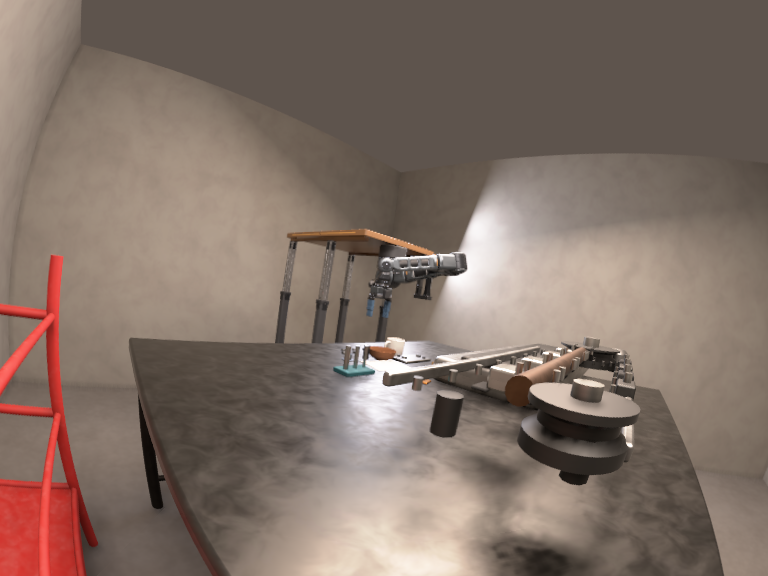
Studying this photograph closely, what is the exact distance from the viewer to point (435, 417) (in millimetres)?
472

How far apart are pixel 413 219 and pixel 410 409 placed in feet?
10.587

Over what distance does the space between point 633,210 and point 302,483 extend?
9.953 feet

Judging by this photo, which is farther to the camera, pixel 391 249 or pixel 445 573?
pixel 391 249

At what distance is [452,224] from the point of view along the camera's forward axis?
3.463 m

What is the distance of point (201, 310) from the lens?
2.439 meters

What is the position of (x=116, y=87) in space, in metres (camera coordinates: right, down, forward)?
(-2.095, -1.570, 1.575)

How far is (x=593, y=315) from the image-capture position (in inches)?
93.53

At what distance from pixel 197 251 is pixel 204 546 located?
2.576m

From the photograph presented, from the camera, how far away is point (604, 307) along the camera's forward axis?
2315mm

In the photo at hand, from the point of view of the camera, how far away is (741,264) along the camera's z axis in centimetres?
145.3

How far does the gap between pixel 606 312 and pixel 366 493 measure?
267.4cm

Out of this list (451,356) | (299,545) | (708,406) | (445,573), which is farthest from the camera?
(708,406)

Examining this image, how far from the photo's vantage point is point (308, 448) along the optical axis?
542 mm

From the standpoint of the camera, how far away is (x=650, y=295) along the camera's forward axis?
2.039 meters

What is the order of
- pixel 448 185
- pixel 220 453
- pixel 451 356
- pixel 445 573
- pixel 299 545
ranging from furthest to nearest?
1. pixel 448 185
2. pixel 451 356
3. pixel 220 453
4. pixel 299 545
5. pixel 445 573

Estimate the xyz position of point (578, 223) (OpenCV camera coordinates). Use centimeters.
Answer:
(175.4, -58.2, 252.9)

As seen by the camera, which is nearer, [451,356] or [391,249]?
[451,356]

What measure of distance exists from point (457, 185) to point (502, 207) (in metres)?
0.637

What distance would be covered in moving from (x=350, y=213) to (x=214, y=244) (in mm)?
1568

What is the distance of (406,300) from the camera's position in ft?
12.425

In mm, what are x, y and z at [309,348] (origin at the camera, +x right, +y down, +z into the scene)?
(-339, 275, 1435)

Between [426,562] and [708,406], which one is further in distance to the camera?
[708,406]
